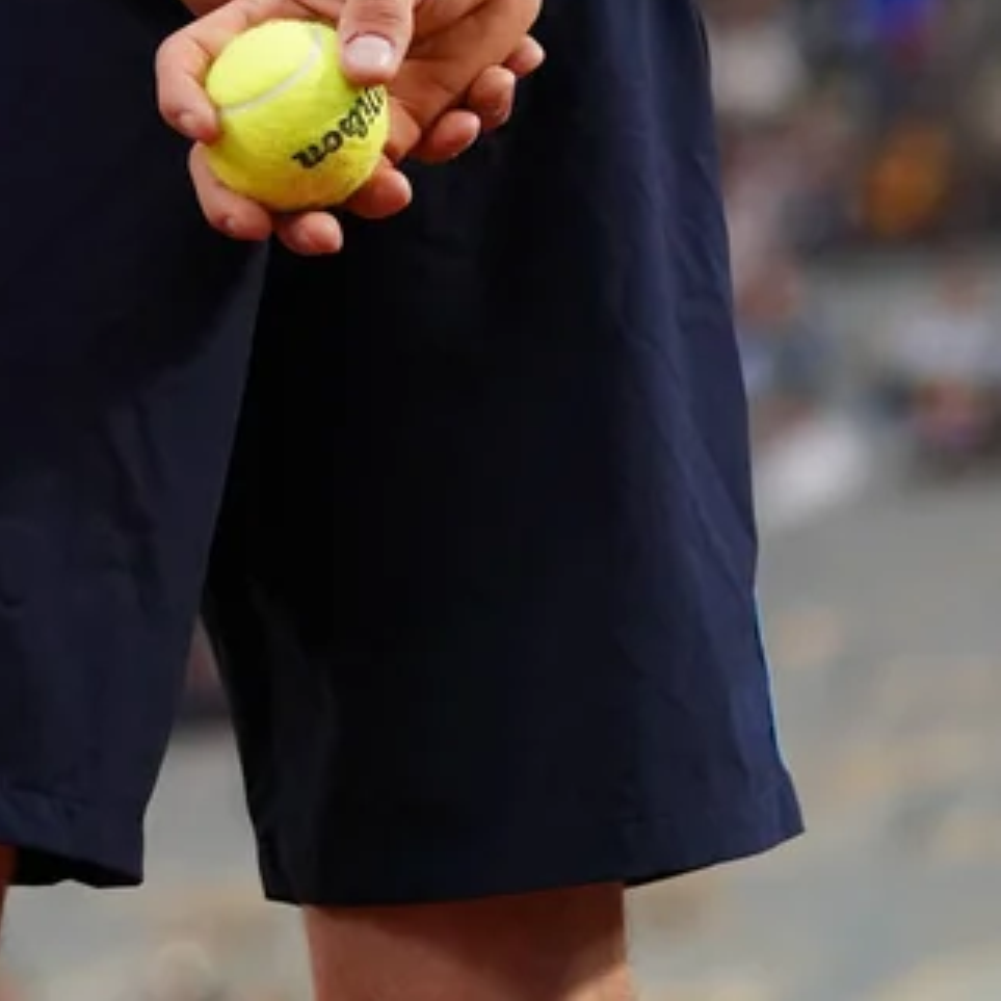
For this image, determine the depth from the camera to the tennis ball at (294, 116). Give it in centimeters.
I'd estimate 166.7 cm.
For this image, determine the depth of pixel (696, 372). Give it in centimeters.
I'd estimate 187.8 cm.
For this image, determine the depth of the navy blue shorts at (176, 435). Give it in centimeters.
I'd estimate 175.2 cm.
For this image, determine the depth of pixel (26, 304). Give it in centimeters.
I'd estimate 173.8 cm.
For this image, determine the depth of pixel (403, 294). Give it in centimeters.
I'd estimate 181.5 cm.
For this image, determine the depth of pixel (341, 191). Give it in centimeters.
I'd estimate 170.3 cm.
